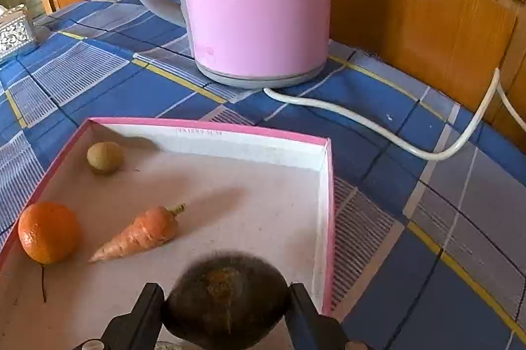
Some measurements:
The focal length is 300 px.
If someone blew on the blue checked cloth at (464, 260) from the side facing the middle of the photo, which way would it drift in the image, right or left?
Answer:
right
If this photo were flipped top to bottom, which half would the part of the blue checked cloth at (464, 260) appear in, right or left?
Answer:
right
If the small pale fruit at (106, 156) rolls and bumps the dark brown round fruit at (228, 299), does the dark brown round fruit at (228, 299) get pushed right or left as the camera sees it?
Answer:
right
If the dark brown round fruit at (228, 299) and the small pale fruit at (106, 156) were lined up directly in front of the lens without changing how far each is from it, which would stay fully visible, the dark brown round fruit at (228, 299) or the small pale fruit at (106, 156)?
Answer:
the dark brown round fruit
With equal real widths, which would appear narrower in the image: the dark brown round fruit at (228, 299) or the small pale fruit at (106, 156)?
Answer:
the small pale fruit
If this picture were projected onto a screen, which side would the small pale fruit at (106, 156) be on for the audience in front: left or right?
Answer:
left
